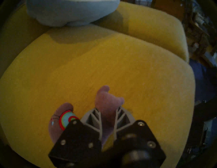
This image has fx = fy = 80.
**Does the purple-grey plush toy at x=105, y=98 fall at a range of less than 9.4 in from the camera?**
yes

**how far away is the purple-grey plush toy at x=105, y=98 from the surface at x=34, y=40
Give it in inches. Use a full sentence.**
The straight-line distance between the surface at x=34, y=40 and the purple-grey plush toy at x=105, y=98 is 16.9 in.

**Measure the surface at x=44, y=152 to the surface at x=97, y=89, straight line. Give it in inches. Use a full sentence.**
The surface at x=44, y=152 and the surface at x=97, y=89 are 6.3 in apart.

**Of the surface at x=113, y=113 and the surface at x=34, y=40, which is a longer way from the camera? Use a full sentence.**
Checking the surface at x=113, y=113 against the surface at x=34, y=40, the farther from the camera turns out to be the surface at x=34, y=40.

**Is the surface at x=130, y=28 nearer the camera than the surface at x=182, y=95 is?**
no

